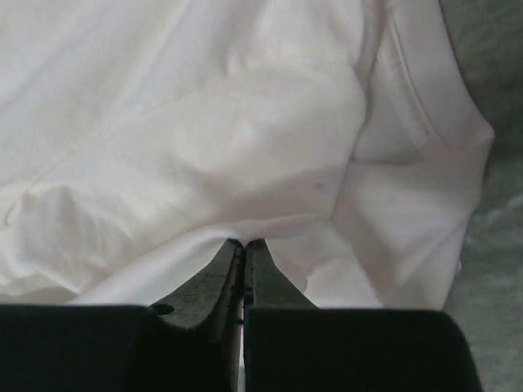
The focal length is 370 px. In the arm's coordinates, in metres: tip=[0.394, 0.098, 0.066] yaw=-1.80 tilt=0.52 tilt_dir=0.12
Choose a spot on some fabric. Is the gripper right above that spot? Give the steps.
Fabric: pixel (148, 116)
Where the gripper would land: (268, 196)
Error right in the picture ≈ -0.062 m
Error up in the picture ≈ 0.039 m
Picture right, in the arm's axes = (cos(yaw), sin(yaw)) = (cos(-1.80), sin(-1.80)) = (-0.227, -0.974)
Picture up, in the arm's axes = (-sin(yaw), cos(yaw)) = (0.974, -0.227)
Move = error right × picture right + error up × picture up = -0.062 × (-0.227, -0.974) + 0.039 × (0.974, -0.227) = (0.052, 0.052) m
New position = tip + move = (0.394, 0.098) + (0.052, 0.052) = (0.446, 0.150) m
Distance to move = √(0.052² + 0.052²) = 0.074 m
Lined up (within 0.02 m)? 0.074 ≥ 0.02, so no
